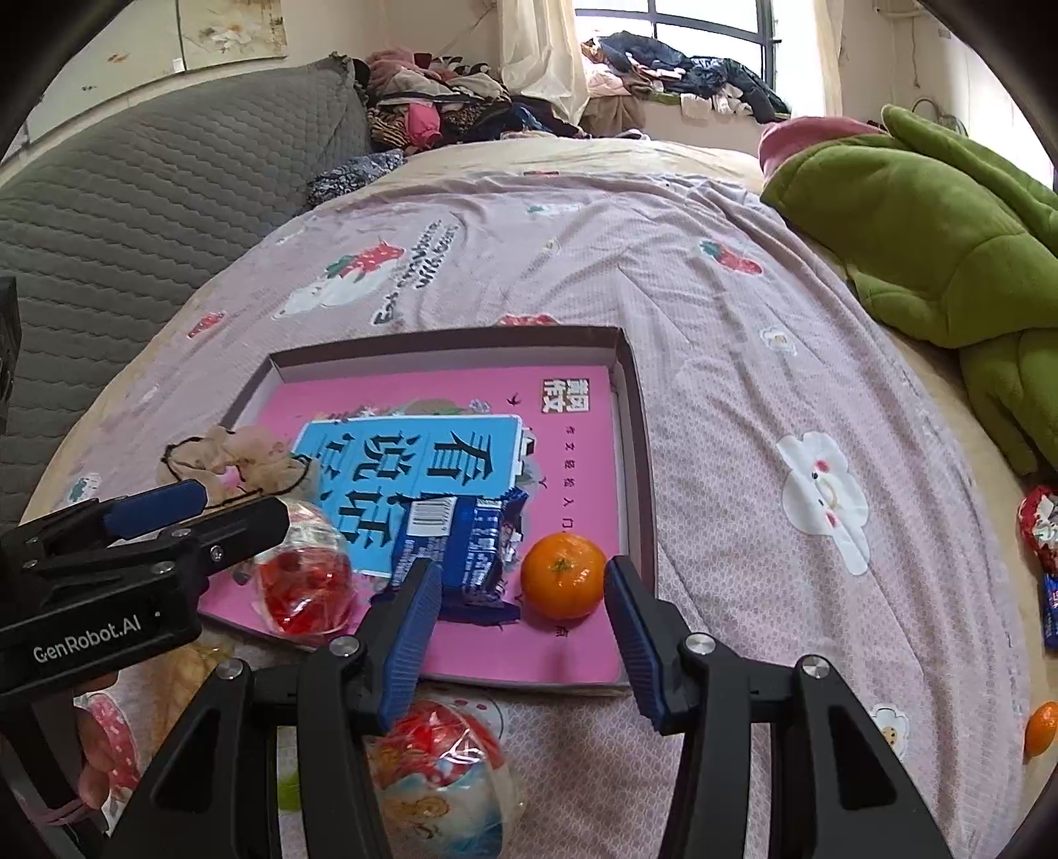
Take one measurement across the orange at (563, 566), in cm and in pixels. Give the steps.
Physical size ~ 3.8 cm
Edges: (557, 620), (567, 533)
Size in the image = sqrt((567 - 557)**2 + (620 - 533)**2) = 88 px
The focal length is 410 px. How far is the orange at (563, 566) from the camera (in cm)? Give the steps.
Depth = focal length * physical size / size in the image = 410 * 3.8 / 88 = 17.7 cm
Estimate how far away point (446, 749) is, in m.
0.105
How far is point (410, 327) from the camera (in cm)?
34.2
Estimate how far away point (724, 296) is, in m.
0.322
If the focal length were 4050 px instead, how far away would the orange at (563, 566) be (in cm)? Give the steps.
Depth = focal length * physical size / size in the image = 4050 * 3.8 / 88 = 174.9 cm
